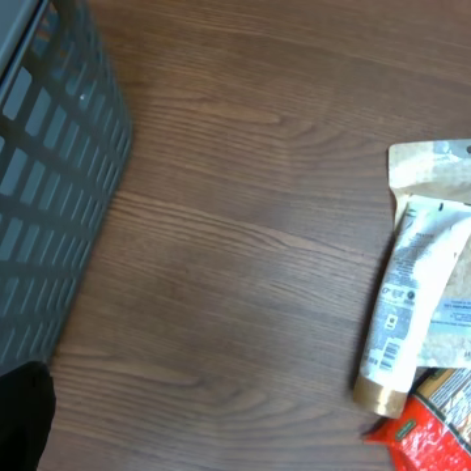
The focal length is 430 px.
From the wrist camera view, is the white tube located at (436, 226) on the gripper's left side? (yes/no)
No.
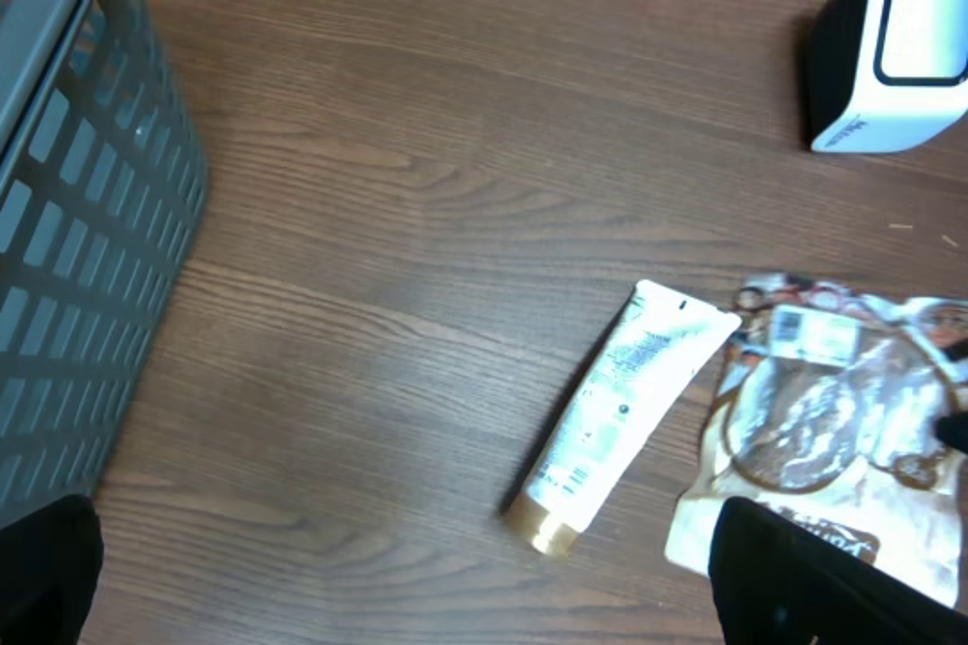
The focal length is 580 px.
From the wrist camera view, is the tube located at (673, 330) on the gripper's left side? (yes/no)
No.
